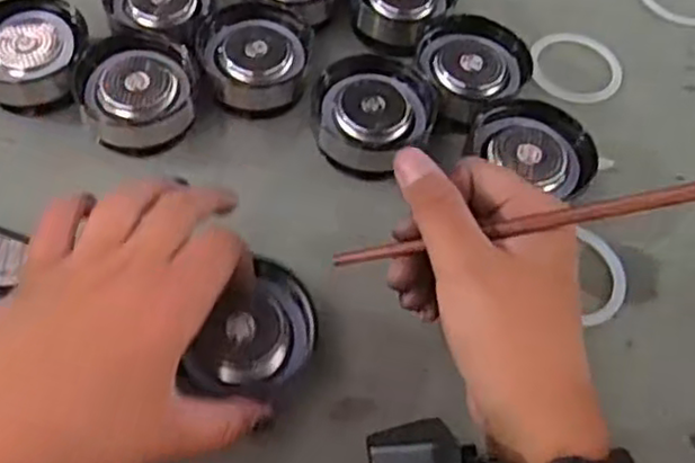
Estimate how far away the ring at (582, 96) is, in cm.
46.4
